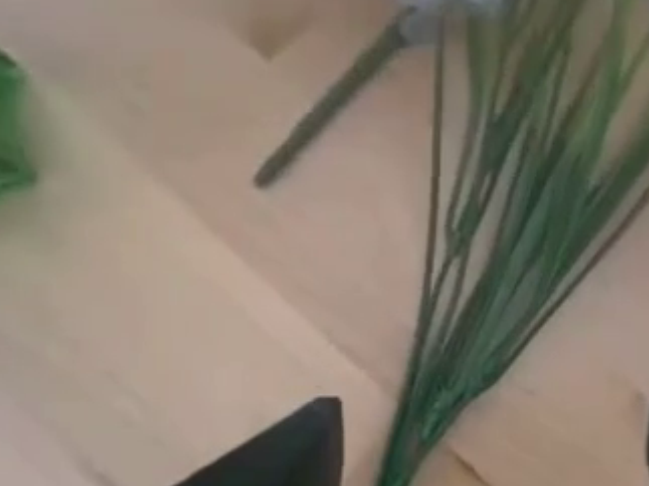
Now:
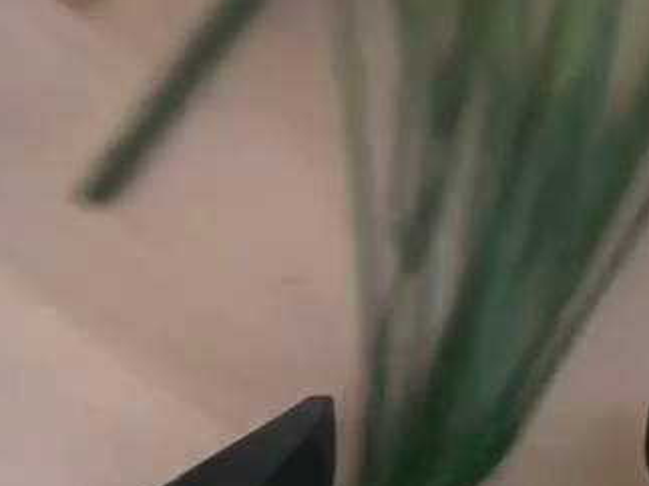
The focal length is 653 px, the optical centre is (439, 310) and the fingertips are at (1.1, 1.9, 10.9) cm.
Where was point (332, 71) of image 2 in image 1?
[425, 122]
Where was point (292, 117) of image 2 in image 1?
[395, 150]
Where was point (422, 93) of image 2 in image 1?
[477, 145]
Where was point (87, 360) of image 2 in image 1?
[252, 289]
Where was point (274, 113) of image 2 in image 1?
[383, 145]
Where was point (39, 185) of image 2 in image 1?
[228, 169]
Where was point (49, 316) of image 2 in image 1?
[230, 256]
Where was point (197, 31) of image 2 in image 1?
[340, 82]
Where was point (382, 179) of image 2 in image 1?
[445, 199]
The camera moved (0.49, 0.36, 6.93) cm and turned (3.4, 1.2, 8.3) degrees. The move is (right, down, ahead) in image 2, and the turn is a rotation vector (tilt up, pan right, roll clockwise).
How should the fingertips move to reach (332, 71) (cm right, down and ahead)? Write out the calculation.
Same point in image 1: (425, 122)
Lens distortion: small
With the camera's turn undone = (425, 122) rotated by (-3.4, -1.2, -8.3) degrees = (388, 168)
Parallax in y = 168 − 71 = 97 px
Pixels from centre = 168 − 310 = -142 px
Depth = (focal length × move down − pixels from centre × move ahead) ÷ parallax = (653 × 0.36 − (-142) × 6.93) ÷ 97 = (235.08 − (-984.06)) ÷ 97 = 1219.14 ÷ 97 = 12.6 cm
Right of the camera = (x − centre x) × depth ÷ focal length = (332 − 439) × 12.6 ÷ 653 = -2.1 cm
Down from the camera = (y − centre y) × depth ÷ focal length = (71 − 310) × 12.6 ÷ 653 = -4.6 cm
From the fingertips = (right, down, depth) − fingertips = (-2.1, -4.6, 12.6) − (1.1, 1.9, 10.9) = (-3.2, -6.5, 1.7) cm
Would closing now pinch that exact spot? no
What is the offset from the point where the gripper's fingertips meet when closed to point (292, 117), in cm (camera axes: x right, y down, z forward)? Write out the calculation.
Same point in image 1: (395, 150)
Lens distortion: small
With the camera's turn undone = (395, 150) rotated by (-3.4, -1.2, -8.3) degrees = (362, 199)
Parallax in y = 199 − 117 = 82 px
Pixels from centre = 199 − 310 = -111 px
Depth = (focal length × move down − pixels from centre × move ahead) ÷ parallax = (653 × 0.36 − (-111) × 6.93) ÷ 82 = (235.08 − (-769.23)) ÷ 82 = 1004.31 ÷ 82 = 12.2 cm
Right of the camera = (x − centre x) × depth ÷ focal length = (292 − 439) × 12.2 ÷ 653 = -2.7 cm
Down from the camera = (y − centre y) × depth ÷ focal length = (117 − 310) × 12.2 ÷ 653 = -3.6 cm
From the fingertips = (right, down, depth) − fingertips = (-2.7, -3.6, 12.2) − (1.1, 1.9, 10.9) = (-3.8, -5.5, 1.3) cm
Would closing now pinch that exact spot? no
